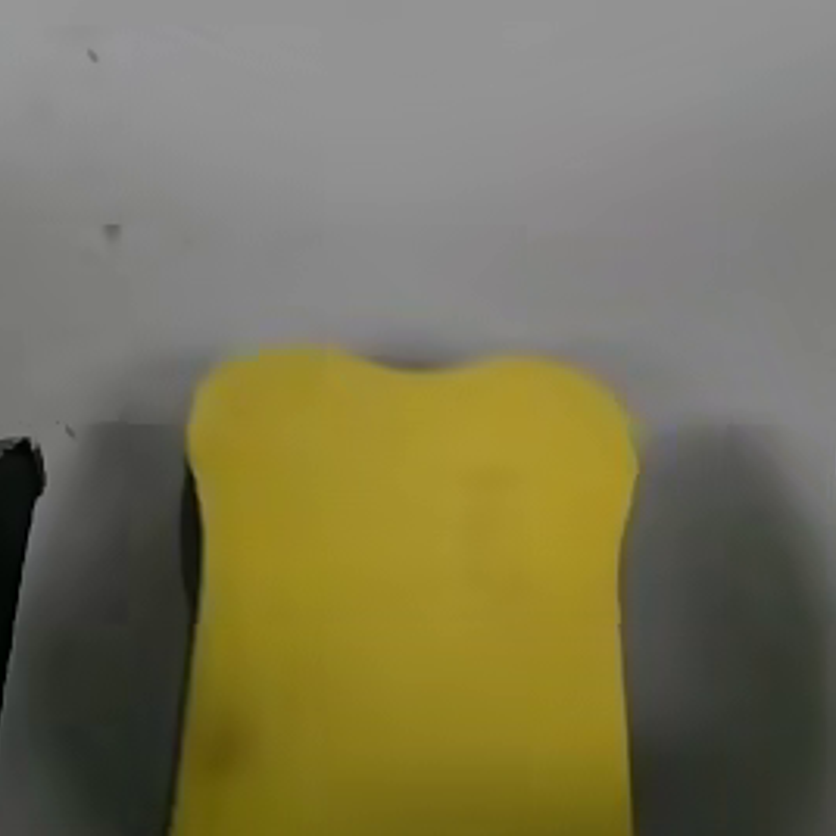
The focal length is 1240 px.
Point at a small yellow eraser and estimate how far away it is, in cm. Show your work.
Pixel: (403, 719)
Edge pixels: (182, 732), (628, 743)
Apparent span = √((628 − 182)² + (743 − 732)²) = 446 px
Physical span ≈ 3.5 cm
Depth = focal length × physical span ÷ apparent span = 1240 × 3.5 ÷ 446 = 9.7 cm
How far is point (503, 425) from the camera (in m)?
0.107
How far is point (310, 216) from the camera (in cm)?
13.9
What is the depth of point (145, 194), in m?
0.139
